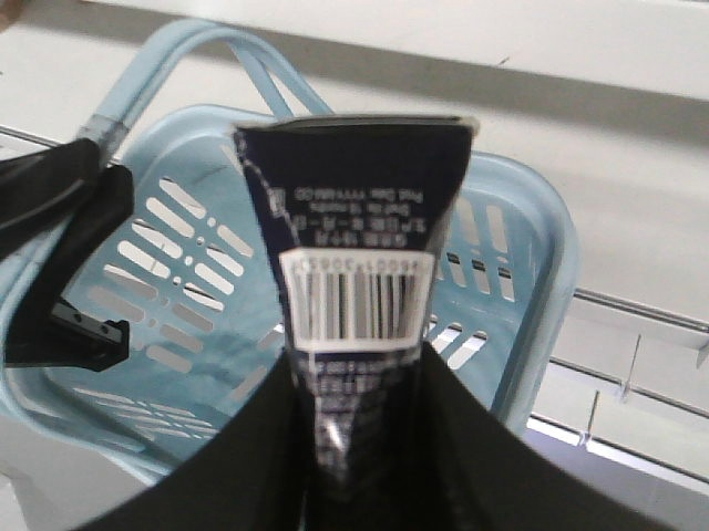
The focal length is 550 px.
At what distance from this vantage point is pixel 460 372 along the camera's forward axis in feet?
1.281

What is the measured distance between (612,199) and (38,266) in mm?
403

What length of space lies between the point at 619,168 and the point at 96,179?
400 mm

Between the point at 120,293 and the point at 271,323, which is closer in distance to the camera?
the point at 120,293

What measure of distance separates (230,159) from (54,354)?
0.535ft

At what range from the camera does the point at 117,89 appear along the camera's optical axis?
7.66 inches

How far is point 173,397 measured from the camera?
395 mm

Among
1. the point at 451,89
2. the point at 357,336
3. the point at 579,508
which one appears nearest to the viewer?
the point at 579,508

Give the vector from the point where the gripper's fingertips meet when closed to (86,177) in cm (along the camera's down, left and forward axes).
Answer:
(-5.3, 8.6, 5.8)

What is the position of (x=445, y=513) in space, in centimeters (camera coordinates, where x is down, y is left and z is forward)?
(3.1, -1.0, 6.3)

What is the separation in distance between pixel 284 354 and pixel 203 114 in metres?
0.245

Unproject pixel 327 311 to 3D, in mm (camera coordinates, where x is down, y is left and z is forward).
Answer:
(10, 4, 86)

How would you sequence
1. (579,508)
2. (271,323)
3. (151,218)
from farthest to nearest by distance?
(271,323) → (151,218) → (579,508)

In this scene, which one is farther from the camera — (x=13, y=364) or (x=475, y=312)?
(x=475, y=312)

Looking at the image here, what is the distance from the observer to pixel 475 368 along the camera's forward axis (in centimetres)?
37.7

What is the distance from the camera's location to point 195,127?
0.321 m

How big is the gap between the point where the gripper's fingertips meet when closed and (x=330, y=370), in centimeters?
3.6

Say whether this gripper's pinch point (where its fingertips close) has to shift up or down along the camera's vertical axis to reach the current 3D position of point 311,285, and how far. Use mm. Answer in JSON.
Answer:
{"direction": "up", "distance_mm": 24}

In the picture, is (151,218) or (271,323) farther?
(271,323)

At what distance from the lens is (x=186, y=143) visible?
330 millimetres

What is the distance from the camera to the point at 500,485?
0.067 meters

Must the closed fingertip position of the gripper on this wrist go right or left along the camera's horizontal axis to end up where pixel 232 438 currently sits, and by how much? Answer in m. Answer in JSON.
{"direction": "left", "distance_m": 0.017}

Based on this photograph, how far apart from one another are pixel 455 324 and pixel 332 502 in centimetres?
30.7

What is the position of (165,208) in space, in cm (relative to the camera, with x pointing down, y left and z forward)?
(-2.7, 13.2, 38.3)

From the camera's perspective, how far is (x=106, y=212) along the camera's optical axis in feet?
0.631

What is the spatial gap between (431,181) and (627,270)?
38.1cm

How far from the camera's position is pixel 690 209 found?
42.0 centimetres
